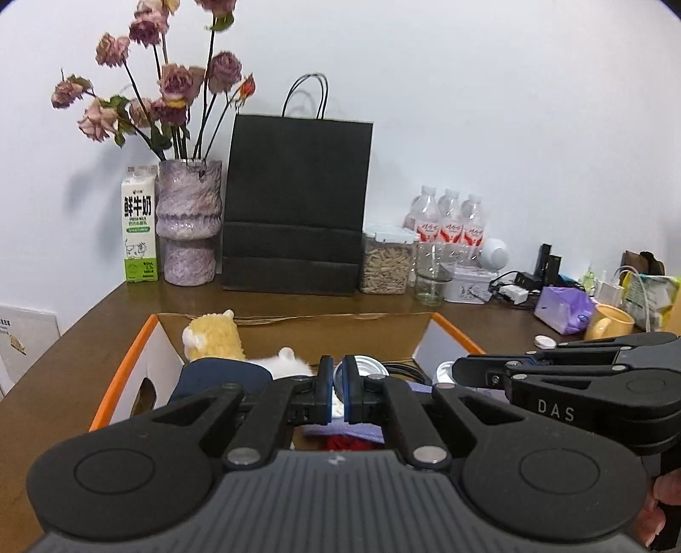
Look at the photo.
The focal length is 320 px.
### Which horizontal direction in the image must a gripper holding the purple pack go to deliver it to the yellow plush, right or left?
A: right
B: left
B

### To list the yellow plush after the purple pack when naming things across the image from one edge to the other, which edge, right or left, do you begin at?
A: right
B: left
A

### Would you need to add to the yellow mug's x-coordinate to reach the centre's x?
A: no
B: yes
A

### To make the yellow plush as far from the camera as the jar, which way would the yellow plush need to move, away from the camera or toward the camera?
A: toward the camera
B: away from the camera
B

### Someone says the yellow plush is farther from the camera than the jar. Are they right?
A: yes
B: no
B

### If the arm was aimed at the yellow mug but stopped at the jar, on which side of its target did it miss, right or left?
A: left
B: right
A

